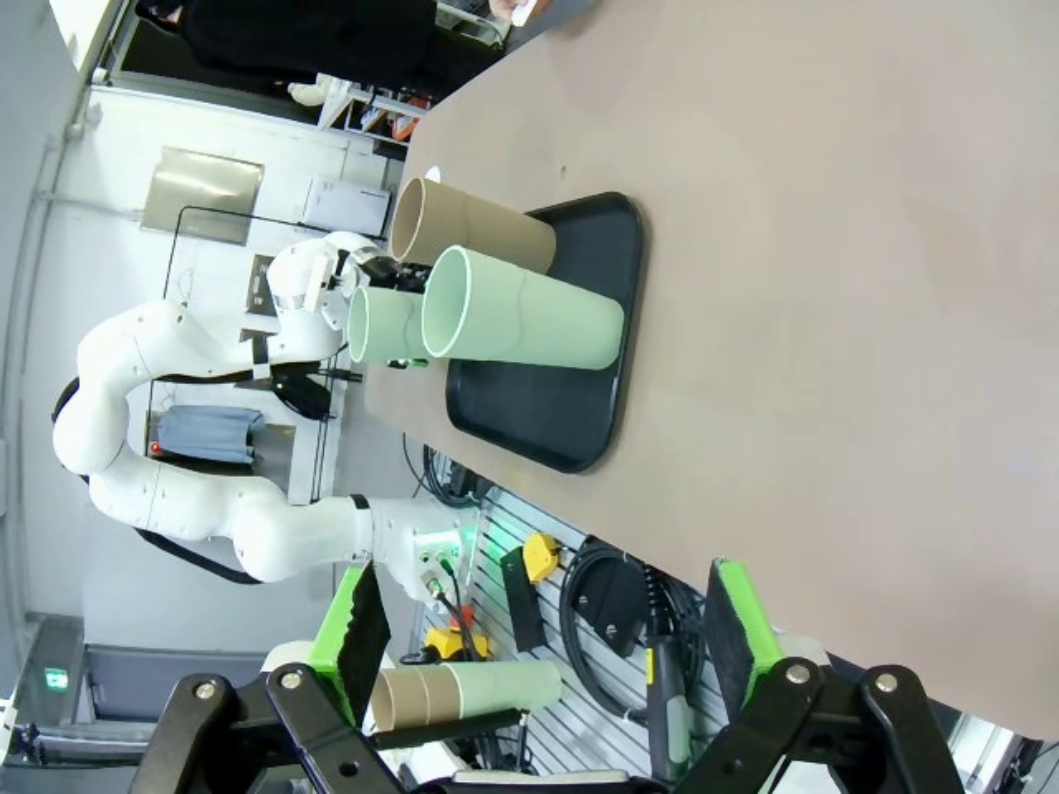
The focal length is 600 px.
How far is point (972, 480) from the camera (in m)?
0.261
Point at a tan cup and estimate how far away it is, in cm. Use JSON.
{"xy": [439, 215], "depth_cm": 53.2}
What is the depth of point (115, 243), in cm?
322.3
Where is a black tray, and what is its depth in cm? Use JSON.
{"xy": [553, 414], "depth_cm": 59.3}
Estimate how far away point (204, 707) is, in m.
0.085
